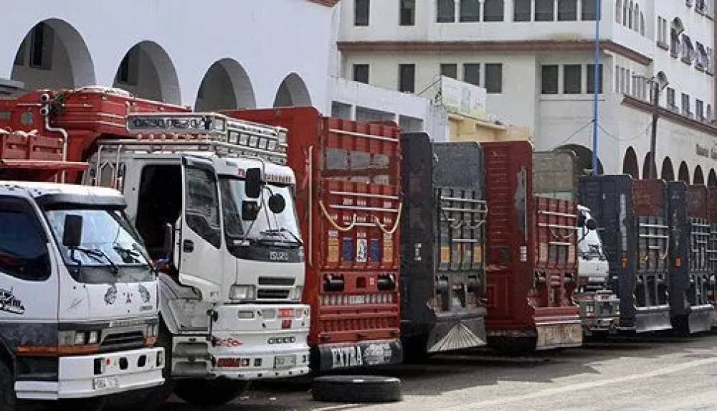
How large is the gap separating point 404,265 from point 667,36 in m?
57.2

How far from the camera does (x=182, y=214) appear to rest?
1481cm

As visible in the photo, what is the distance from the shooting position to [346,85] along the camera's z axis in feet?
150

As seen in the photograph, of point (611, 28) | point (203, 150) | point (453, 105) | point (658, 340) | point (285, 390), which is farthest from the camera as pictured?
point (611, 28)

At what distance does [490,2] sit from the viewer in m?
67.6

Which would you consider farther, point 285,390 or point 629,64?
point 629,64

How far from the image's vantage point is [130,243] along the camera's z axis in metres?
13.4

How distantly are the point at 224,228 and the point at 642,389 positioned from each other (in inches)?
271

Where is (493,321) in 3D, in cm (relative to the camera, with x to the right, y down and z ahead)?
(210, 180, 2234)

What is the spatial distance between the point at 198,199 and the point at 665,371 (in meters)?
9.97

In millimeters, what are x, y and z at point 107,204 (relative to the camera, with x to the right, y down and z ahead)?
(-2302, -13, 13219)

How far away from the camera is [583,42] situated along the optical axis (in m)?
66.4

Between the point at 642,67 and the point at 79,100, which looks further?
the point at 642,67

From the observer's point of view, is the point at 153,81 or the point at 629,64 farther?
the point at 629,64

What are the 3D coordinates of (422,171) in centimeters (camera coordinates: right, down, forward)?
(88, -47, 1975)

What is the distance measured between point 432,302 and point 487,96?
4850 centimetres

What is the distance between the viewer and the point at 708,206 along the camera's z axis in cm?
3322

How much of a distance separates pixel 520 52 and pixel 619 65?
193 inches

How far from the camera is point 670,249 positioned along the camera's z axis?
29875mm

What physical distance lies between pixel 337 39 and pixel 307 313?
5437cm

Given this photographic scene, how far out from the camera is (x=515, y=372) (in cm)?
2219

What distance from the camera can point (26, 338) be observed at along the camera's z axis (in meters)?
12.2

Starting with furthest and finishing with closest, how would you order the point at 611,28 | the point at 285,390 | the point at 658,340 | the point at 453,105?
the point at 611,28 > the point at 453,105 > the point at 658,340 > the point at 285,390
